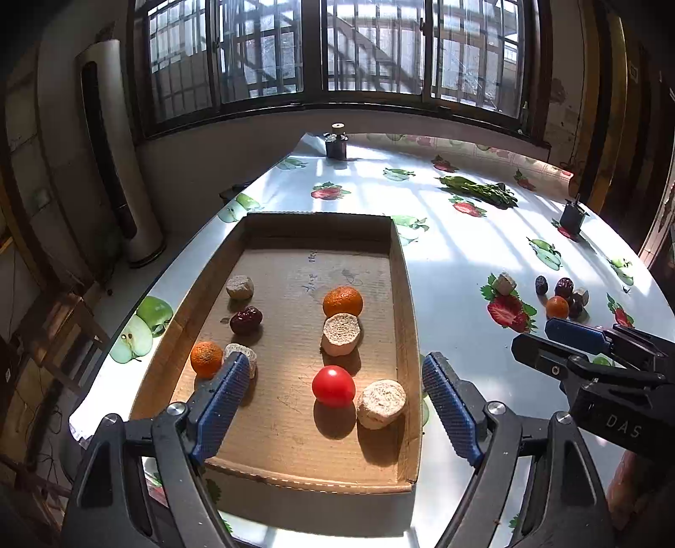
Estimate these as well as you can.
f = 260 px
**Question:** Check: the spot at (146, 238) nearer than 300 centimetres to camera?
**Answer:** Yes.

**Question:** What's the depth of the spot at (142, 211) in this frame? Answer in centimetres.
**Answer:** 140.6 centimetres.

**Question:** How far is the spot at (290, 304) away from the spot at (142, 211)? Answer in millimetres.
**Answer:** 1833 millimetres.

